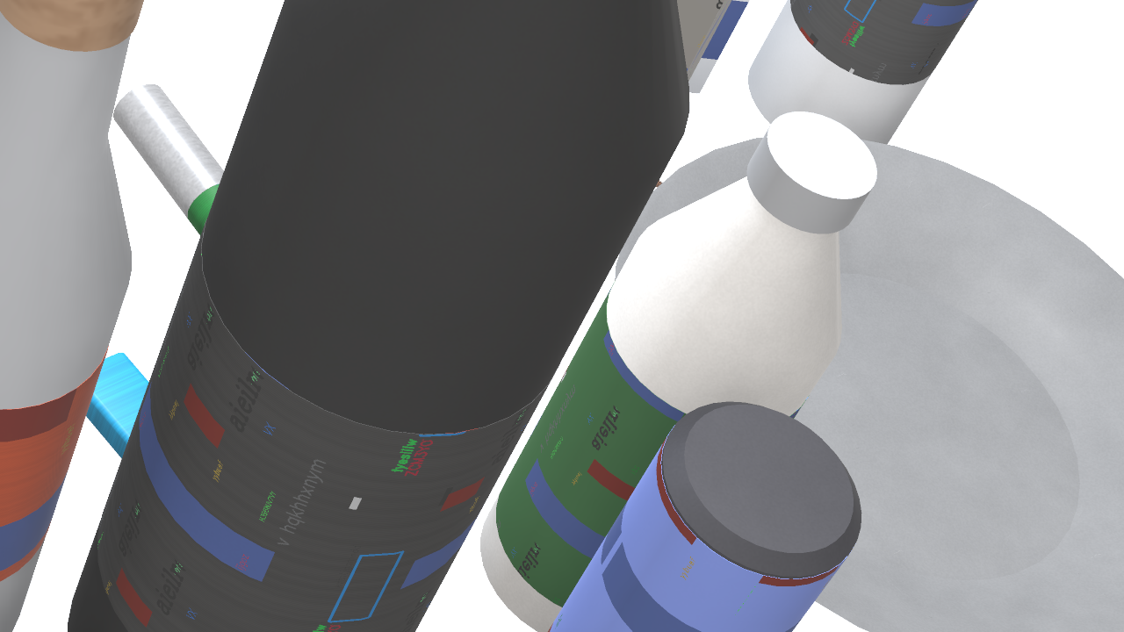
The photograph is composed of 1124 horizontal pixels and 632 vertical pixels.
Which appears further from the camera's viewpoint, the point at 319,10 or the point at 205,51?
the point at 205,51

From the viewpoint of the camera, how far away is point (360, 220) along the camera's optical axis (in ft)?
1.60

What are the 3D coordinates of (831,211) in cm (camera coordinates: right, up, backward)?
(6.7, 2.6, -59.6)

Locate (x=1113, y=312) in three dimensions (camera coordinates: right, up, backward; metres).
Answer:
(0.198, 0.001, -0.862)

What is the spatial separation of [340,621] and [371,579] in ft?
0.06

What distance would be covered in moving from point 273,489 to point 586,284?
0.09 meters

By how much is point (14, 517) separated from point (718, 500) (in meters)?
0.17

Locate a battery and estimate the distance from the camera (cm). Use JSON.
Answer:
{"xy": [170, 150], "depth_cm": 75.8}

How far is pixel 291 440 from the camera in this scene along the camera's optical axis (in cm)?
53.5

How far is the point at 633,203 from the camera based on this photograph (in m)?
0.50

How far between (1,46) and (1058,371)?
0.47m

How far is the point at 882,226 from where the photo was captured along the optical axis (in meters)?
0.86

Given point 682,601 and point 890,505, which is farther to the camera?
point 890,505

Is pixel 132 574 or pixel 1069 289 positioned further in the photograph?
pixel 1069 289

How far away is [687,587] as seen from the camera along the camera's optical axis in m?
0.58

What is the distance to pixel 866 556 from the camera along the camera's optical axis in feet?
2.50

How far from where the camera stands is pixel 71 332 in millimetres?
536

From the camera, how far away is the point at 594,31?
467 mm
